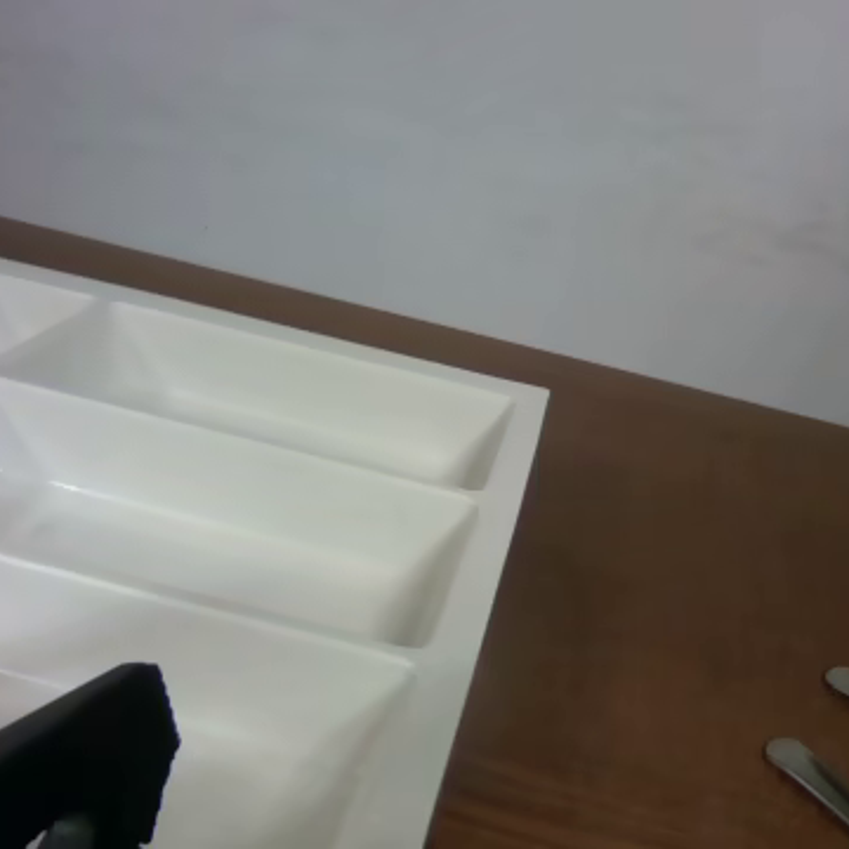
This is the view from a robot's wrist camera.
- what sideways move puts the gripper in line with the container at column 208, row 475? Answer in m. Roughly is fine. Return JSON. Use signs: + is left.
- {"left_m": 0.15}
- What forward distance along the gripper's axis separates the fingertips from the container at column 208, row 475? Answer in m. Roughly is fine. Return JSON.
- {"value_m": 0.24}
